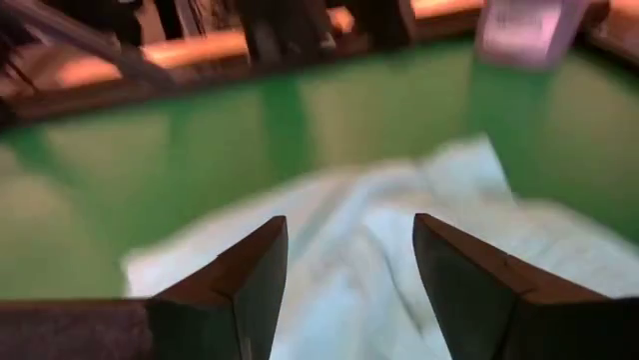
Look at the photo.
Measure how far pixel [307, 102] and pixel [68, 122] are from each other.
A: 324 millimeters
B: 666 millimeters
A: 324 millimeters
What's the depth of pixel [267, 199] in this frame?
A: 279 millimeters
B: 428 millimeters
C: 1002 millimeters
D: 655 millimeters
A: 279 millimeters
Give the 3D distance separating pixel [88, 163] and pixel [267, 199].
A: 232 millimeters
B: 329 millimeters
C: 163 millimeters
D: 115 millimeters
A: 232 millimeters
